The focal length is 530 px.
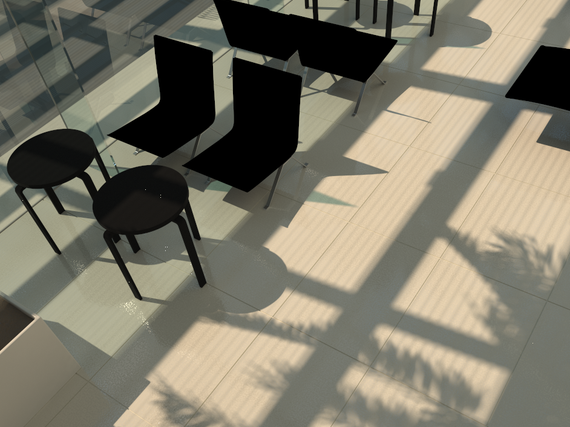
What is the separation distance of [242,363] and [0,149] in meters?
2.81

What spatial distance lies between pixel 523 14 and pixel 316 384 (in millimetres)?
5370

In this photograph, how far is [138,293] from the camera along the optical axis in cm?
405

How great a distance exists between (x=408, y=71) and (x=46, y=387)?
477 cm

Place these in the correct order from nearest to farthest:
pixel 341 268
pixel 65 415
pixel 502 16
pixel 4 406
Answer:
pixel 4 406 < pixel 65 415 < pixel 341 268 < pixel 502 16

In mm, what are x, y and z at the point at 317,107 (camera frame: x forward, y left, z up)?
(5734, -341, 1076)

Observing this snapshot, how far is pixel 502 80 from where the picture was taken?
227 inches

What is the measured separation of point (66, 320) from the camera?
4024 millimetres

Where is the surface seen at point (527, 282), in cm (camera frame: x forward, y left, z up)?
(389, -180, -51)

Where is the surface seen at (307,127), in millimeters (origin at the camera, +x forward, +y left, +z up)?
(5505, -227, 843)

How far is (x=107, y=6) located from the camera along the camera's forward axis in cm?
512

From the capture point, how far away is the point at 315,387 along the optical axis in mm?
3419

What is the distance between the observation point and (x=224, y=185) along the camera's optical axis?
4986mm

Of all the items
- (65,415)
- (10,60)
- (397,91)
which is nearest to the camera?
(65,415)

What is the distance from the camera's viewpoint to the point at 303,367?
3.54 m

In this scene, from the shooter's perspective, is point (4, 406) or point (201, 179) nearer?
point (4, 406)

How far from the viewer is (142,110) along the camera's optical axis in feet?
19.1

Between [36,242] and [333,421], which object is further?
[36,242]

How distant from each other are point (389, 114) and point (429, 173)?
3.17 feet

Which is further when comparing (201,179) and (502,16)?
(502,16)

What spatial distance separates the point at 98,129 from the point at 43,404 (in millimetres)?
2403

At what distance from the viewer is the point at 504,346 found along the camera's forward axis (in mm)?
3524

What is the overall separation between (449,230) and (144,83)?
3453 mm
